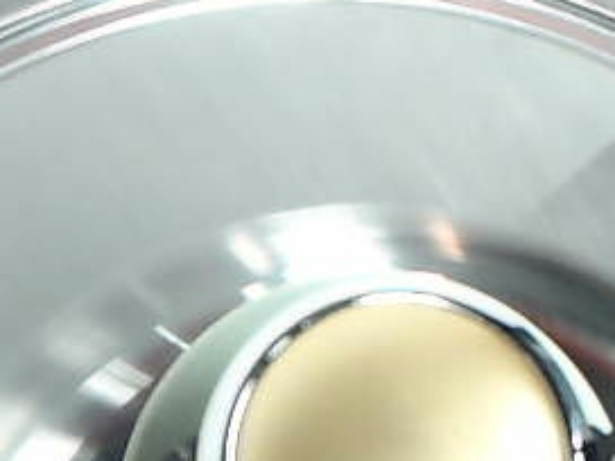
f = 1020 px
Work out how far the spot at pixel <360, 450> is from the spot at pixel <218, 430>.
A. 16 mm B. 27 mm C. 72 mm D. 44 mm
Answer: A
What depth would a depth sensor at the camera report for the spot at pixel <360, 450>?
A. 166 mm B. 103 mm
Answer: B
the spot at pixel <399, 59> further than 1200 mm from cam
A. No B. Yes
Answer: A
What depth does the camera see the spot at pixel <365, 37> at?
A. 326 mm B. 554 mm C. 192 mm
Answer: B
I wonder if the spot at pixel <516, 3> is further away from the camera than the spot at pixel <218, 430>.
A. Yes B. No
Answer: A
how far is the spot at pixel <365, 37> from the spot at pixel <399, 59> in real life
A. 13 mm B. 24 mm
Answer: B
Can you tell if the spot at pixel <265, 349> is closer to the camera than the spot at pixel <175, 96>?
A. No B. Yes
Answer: B
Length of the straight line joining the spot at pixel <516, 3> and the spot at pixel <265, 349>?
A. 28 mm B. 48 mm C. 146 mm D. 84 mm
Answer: C
